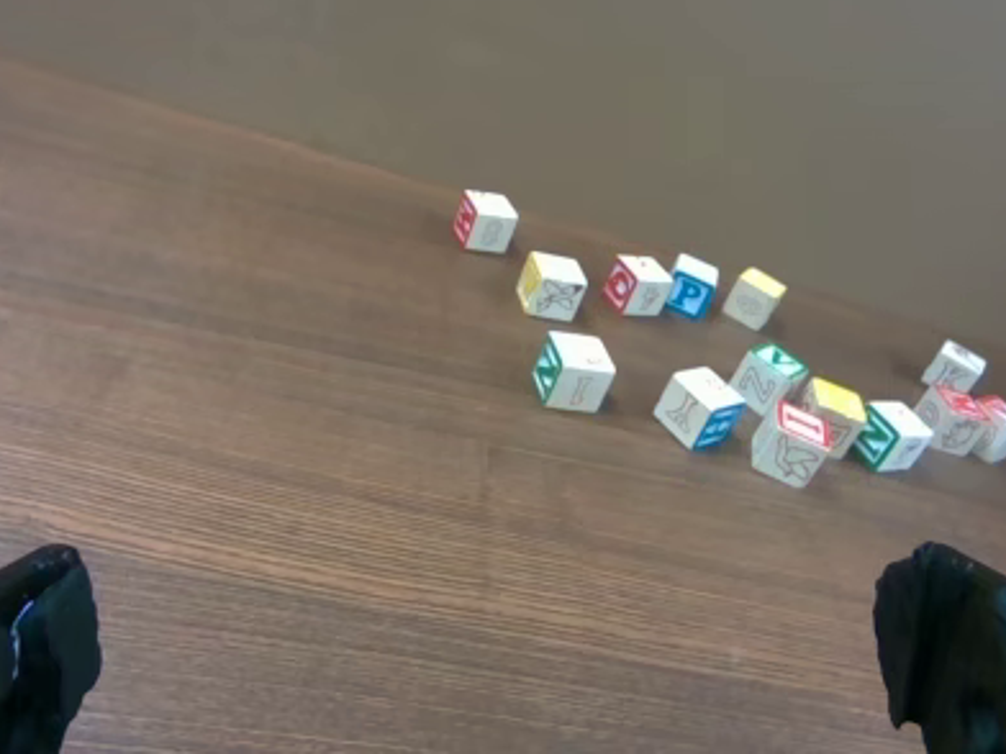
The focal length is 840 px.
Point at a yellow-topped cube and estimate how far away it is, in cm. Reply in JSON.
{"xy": [840, 406], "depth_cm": 47.3}
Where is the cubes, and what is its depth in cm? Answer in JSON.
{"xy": [699, 406], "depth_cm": 43.2}
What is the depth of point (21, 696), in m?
0.082
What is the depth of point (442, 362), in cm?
43.4
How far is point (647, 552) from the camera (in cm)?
36.4
